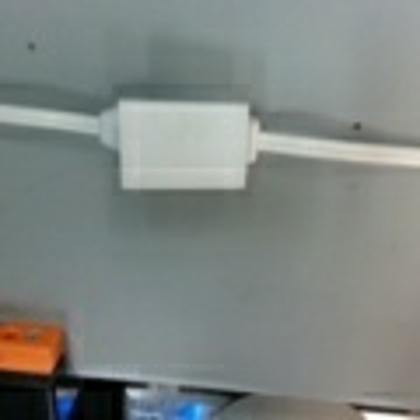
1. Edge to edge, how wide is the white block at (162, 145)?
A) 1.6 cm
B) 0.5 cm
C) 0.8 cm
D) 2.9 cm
D
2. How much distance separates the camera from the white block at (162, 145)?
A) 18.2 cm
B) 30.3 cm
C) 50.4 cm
A
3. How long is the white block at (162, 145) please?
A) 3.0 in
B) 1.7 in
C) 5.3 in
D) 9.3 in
B
